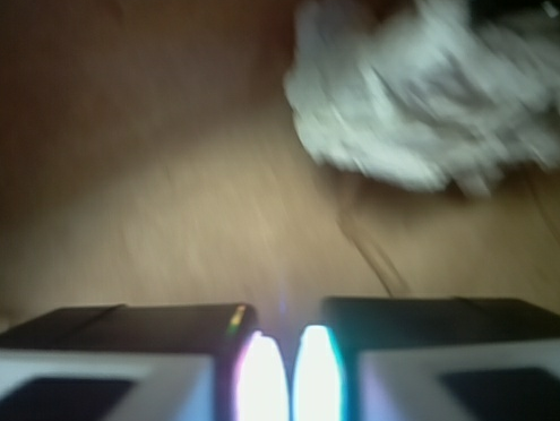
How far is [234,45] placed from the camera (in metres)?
0.125

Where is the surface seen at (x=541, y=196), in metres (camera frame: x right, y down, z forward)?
(0.082, -0.004, 0.114)

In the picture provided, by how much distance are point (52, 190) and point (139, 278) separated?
41 mm

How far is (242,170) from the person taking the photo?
0.116 metres

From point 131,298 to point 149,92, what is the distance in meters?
0.066

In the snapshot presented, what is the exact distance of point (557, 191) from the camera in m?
0.114

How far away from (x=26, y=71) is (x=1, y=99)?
0.50 inches

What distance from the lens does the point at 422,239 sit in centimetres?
11.2

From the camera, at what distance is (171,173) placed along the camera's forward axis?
4.54 inches

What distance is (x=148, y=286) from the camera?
0.108 metres

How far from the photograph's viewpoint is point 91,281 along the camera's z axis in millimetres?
108

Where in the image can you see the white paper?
[444, 110]

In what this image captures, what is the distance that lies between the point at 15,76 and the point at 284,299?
0.396ft

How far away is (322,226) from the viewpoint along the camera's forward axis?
11.2 centimetres

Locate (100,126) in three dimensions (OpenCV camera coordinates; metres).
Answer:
(-0.059, -0.027, 0.119)
